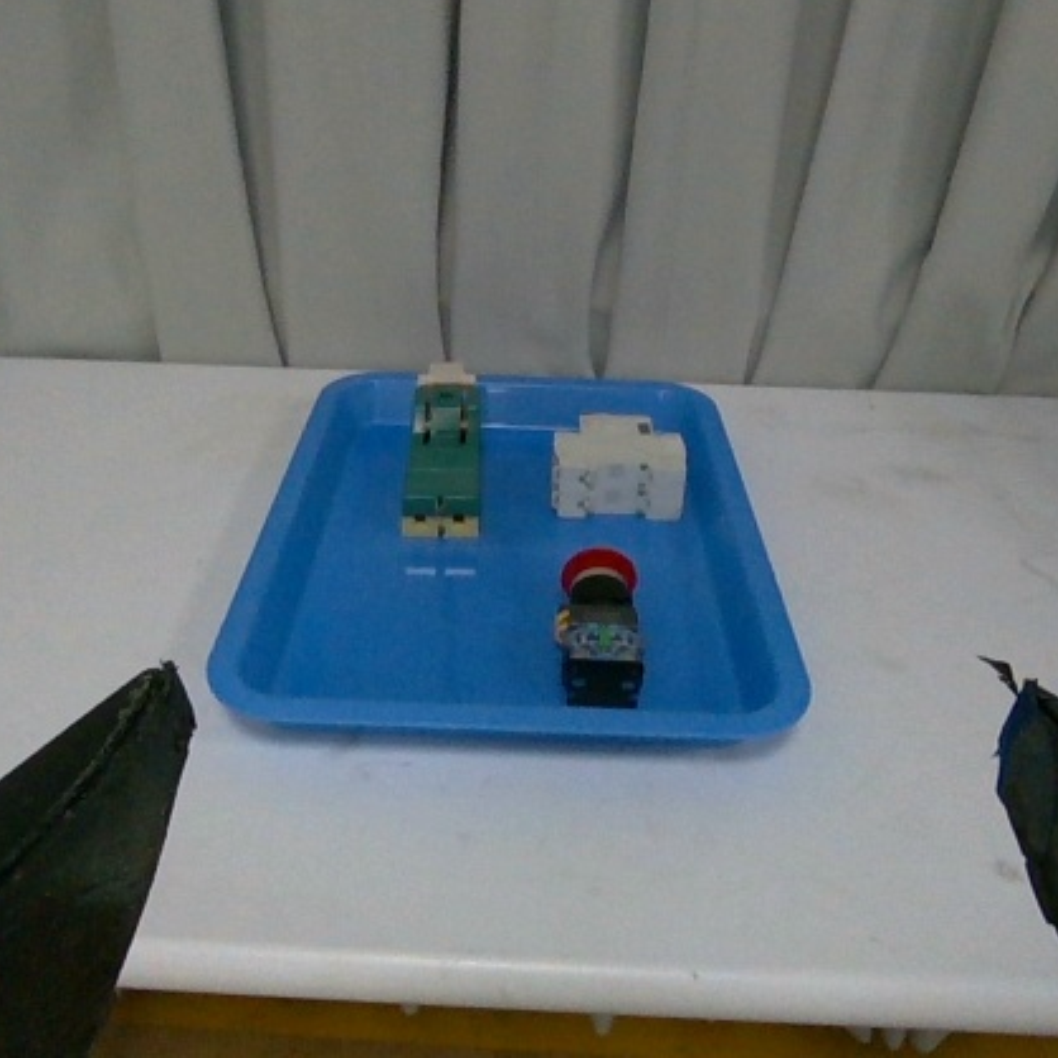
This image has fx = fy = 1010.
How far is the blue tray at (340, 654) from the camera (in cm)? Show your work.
Actual span ≈ 25.9 cm
Edges: (257, 546), (772, 569)
Apparent span = sqrt((772 - 257)^2 + (569 - 546)^2) = 516 px
Depth = focal length * actual span / apparent span = 1010 * 25.9 / 516 = 50.7 cm
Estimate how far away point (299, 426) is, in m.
0.69
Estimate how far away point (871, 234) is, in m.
0.67
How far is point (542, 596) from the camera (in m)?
0.53
